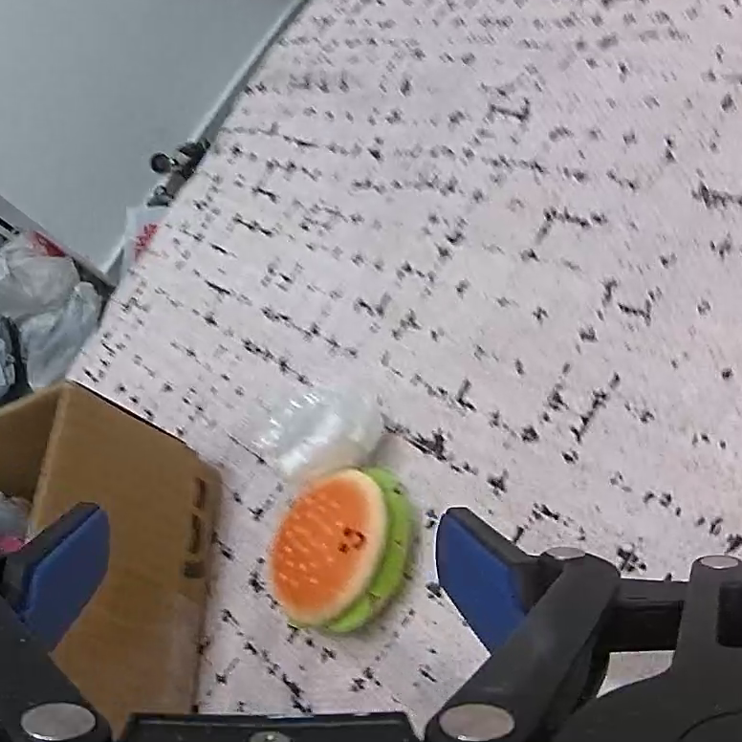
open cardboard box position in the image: column 135, row 480
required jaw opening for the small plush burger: 2.0 inches
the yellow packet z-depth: No yellow packet in this image
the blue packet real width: Not in the image
